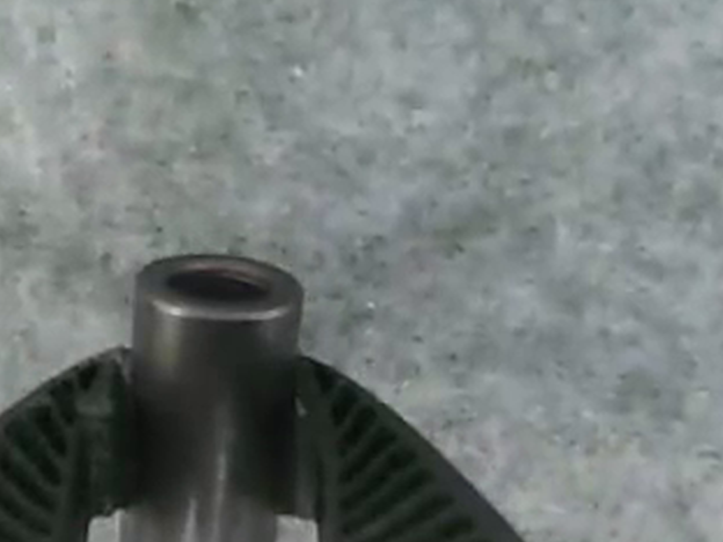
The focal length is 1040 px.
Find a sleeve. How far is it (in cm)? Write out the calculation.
Location: (209, 413)
Opposite edges: (138, 423), (295, 432)
Size in the image = sqrt((295 - 138)^2 + (432 - 423)^2) = 157 px
True size: about 1.7 cm
Distance from the camera = focal length * true size / size in the image = 1040 * 1.7 / 157 = 11.3 cm
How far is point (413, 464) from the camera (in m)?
0.104
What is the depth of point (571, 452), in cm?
13.3
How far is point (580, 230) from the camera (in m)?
0.128
